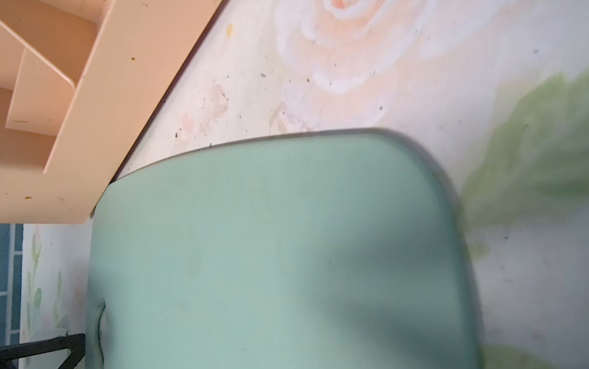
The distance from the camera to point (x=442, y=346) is 98 mm.
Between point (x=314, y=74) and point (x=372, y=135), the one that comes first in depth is point (x=372, y=135).
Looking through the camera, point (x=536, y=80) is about 89 mm away.
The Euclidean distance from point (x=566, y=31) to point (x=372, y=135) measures 60 mm.
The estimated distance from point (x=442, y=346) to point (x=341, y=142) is 74 mm.
